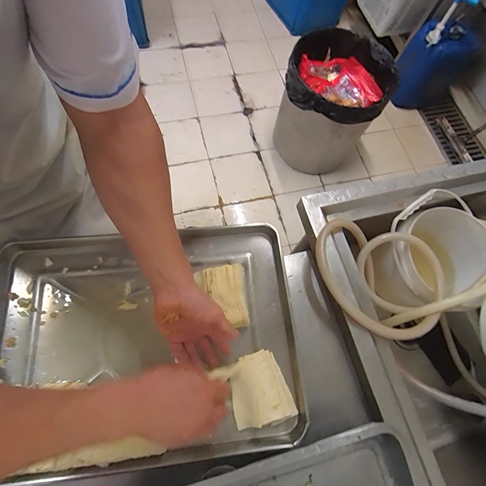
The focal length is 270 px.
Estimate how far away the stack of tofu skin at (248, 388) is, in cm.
50.2
